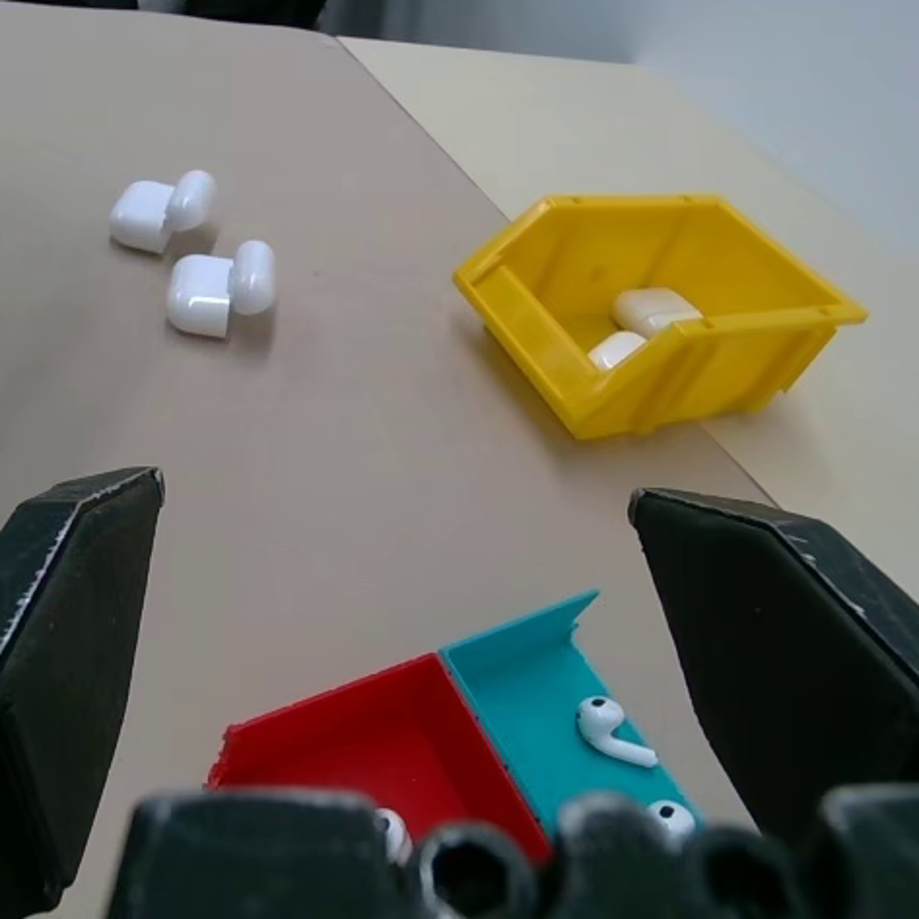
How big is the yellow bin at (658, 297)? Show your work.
True span ≈ 14.7 cm
Edge pixels: (577, 196), (750, 411)
Apparent span = √((750 − 577)² + (411 − 196)²) = 276 px
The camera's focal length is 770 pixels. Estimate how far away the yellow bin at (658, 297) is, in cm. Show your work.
Distance from the camera = focal length × true span / apparent span = 770 × 14.7 / 276 = 41.0 cm
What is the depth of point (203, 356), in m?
0.359
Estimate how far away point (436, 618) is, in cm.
27.8
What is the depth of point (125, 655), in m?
0.084
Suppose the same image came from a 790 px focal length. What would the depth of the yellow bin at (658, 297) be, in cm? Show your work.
Distance from the camera = focal length × true span / apparent span = 790 × 14.7 / 276 = 42.1 cm
